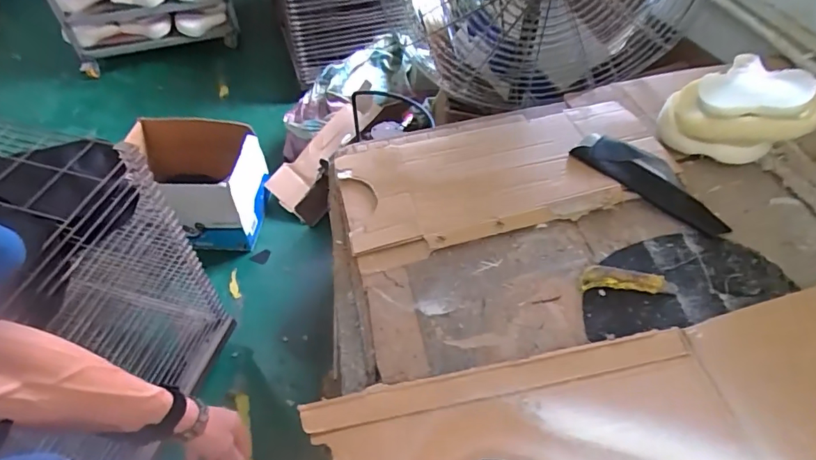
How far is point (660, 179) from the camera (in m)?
0.835
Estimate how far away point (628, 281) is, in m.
0.742
